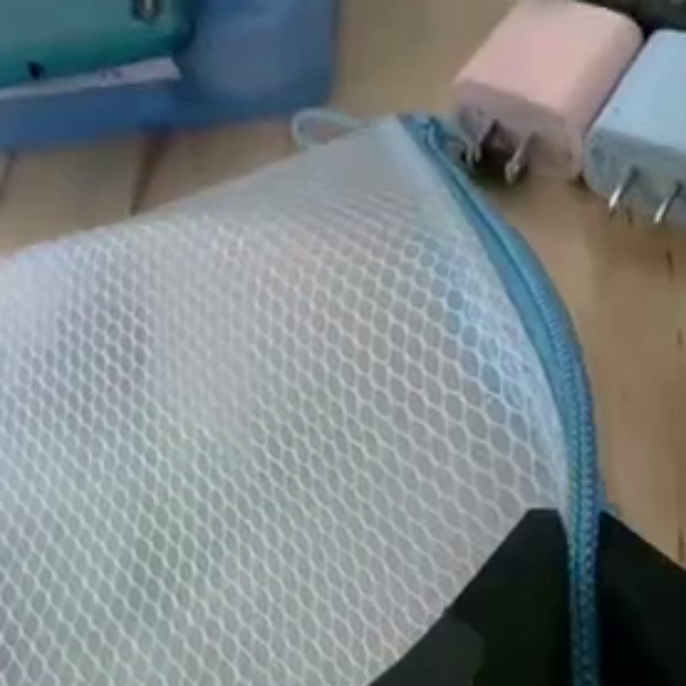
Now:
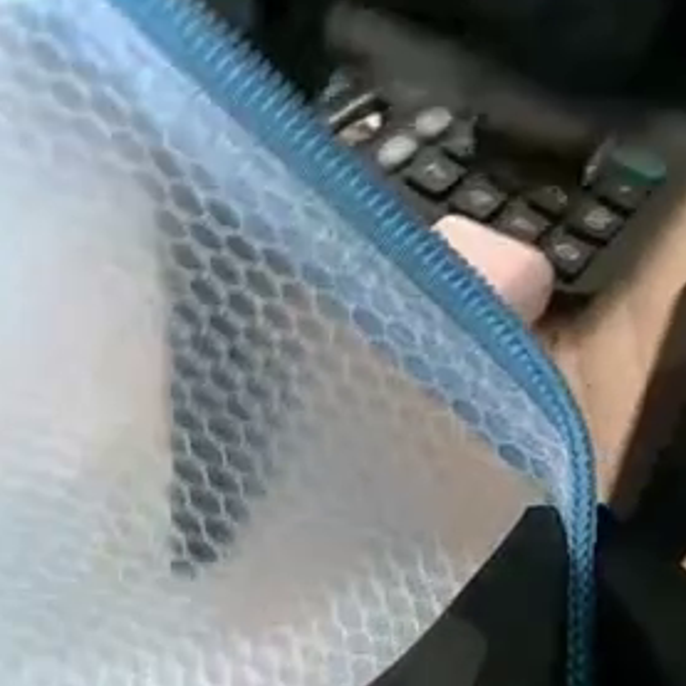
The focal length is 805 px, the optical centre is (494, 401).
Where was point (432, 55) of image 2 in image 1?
moved
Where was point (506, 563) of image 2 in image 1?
on the gripper
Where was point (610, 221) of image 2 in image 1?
out of view
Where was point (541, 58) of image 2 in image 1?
moved
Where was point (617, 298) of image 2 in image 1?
out of view
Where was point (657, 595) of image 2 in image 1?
on the gripper
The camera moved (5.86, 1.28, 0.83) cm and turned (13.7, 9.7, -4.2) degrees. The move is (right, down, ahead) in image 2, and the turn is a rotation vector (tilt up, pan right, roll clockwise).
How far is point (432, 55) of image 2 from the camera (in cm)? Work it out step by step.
In image 1: it moved, so can't triangulate
Depth ≈ 11.8 cm
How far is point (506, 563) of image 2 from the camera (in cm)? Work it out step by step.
In image 1: it moves with the camera, so can't triangulate
Depth ≈ 8.6 cm
